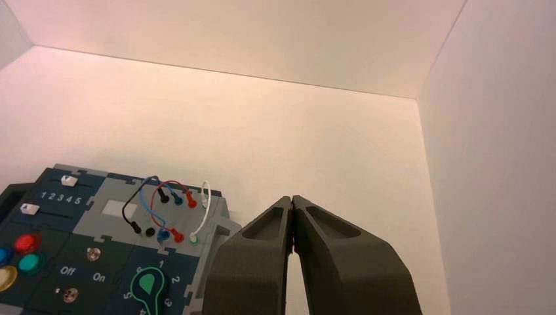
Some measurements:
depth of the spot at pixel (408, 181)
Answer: Around 58.8 cm
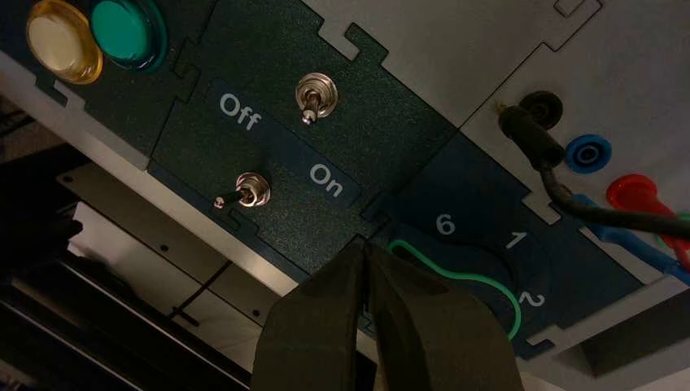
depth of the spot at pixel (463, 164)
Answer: Around 13.3 cm
